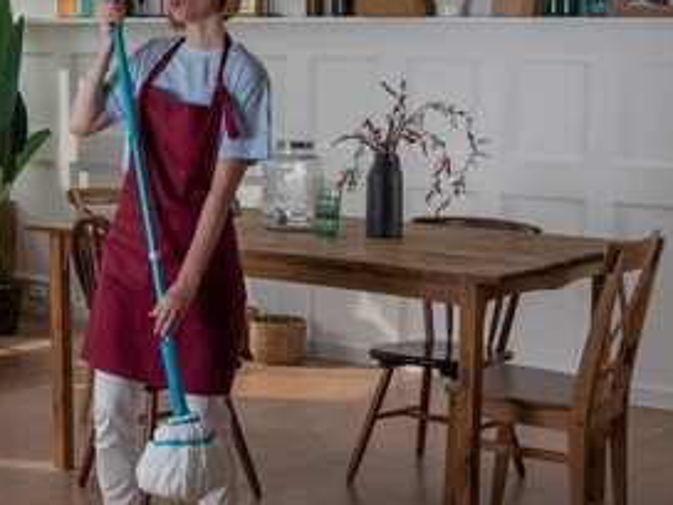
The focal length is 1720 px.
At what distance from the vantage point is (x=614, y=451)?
4.67 meters

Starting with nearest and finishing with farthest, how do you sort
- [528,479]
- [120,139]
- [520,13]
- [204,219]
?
[204,219], [528,479], [520,13], [120,139]

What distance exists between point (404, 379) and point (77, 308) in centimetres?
194

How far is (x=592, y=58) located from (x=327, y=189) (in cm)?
171

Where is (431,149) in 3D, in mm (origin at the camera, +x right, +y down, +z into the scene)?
(366, -395, 6669)

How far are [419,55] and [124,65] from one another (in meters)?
2.85

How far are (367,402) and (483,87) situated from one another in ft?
4.21

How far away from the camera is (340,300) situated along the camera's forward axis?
23.2 ft

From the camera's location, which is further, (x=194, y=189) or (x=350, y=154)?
(x=350, y=154)

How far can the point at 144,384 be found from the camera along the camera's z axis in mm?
4206

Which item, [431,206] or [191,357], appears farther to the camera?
[431,206]

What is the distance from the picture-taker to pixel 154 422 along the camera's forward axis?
4.82 meters

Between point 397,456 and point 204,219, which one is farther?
point 397,456

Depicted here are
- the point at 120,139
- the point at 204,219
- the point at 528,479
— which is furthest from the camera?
the point at 120,139

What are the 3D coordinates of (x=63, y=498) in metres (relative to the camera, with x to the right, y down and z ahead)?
(-0.78, 0.70, 4.86)

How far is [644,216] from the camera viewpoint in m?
6.25

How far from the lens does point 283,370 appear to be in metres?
6.81

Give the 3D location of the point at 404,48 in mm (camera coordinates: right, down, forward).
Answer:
(264, -796, 6748)

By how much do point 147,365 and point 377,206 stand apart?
1.05 meters

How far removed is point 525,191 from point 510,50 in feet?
1.74

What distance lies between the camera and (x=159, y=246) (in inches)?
159

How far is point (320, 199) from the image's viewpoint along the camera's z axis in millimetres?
4911

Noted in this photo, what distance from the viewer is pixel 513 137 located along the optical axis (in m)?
6.51
